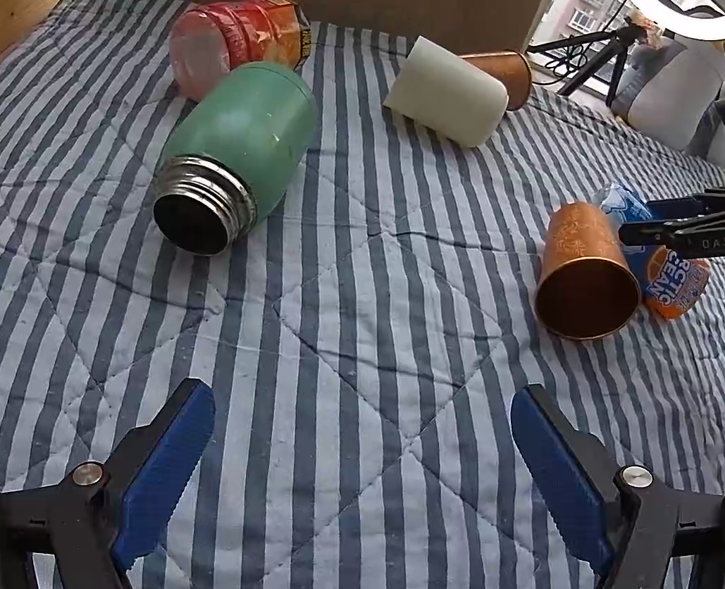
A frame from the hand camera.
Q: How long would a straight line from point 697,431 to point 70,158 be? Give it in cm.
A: 52.1 cm
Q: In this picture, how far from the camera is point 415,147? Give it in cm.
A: 35.1 cm
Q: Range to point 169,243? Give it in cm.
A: 23.4 cm
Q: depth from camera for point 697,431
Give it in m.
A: 0.261 m
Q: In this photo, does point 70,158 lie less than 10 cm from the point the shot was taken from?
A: No
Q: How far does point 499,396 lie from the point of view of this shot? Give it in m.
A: 0.239 m
